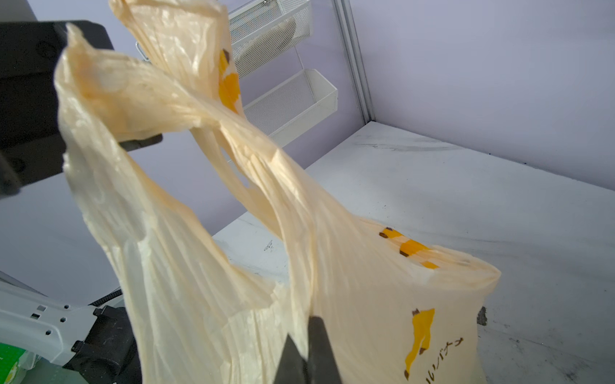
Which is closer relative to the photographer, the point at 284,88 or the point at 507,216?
the point at 507,216

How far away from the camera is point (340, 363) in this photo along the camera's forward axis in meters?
0.09

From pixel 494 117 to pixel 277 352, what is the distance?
0.55 m

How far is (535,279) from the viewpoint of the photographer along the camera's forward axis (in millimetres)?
322

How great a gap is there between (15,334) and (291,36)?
24.38 inches

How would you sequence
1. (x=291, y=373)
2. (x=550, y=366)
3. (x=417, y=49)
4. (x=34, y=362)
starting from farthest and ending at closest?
(x=34, y=362) → (x=417, y=49) → (x=550, y=366) → (x=291, y=373)

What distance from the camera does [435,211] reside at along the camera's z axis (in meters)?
0.45

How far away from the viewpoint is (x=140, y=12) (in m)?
0.11

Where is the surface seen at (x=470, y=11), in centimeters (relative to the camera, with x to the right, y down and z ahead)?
(27.2, -28.4, 41.0)

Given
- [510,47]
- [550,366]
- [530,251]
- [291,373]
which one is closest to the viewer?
[291,373]

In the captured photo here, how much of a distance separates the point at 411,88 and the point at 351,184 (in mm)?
266

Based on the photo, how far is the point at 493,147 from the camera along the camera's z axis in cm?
50.4

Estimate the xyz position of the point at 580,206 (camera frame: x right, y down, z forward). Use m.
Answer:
(0.399, 0.019, 0.363)

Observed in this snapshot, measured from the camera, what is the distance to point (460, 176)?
48.8cm

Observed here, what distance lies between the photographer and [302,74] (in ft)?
2.12

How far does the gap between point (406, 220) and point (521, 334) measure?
21.4 centimetres

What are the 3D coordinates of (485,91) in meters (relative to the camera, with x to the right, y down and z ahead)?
(0.332, -0.176, 0.459)

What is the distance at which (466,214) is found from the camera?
0.42 metres

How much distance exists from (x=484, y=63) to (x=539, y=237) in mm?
287

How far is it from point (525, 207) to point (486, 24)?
0.935 ft

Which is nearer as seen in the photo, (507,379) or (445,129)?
(507,379)

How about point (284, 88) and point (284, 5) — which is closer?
point (284, 5)

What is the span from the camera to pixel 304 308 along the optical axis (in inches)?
3.57
